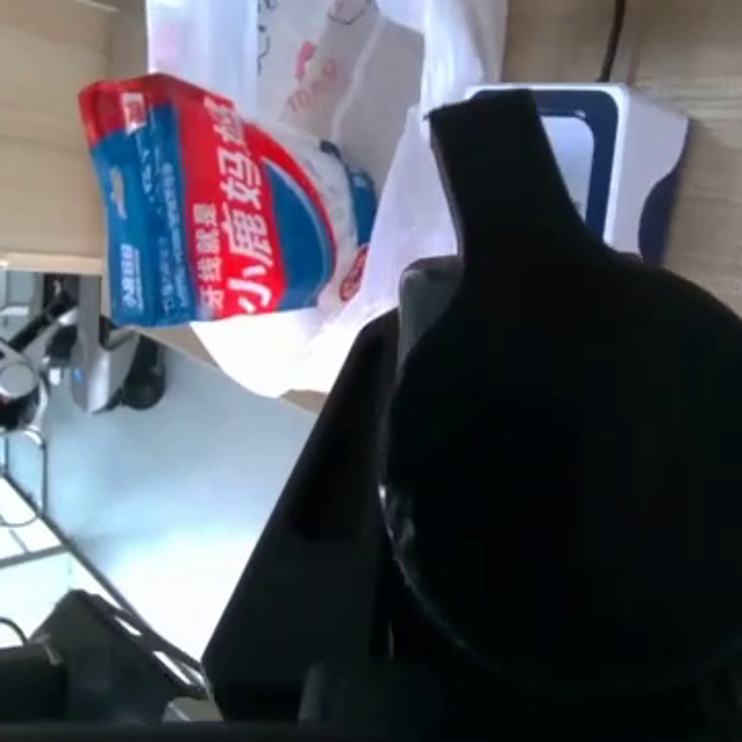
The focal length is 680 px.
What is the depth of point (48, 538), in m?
2.893
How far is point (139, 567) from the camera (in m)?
2.355
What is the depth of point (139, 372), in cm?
209.6
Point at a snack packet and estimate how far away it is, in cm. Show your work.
Pixel: (233, 223)
Opposite edges: (104, 208), (368, 173)
Span in pixels = √((368 - 104)² + (208 - 173)²) = 266 px
Physical span ≈ 17.2 cm
Distance from the camera = focal length × physical span / span in pixels = 680 × 17.2 / 266 = 44.0 cm
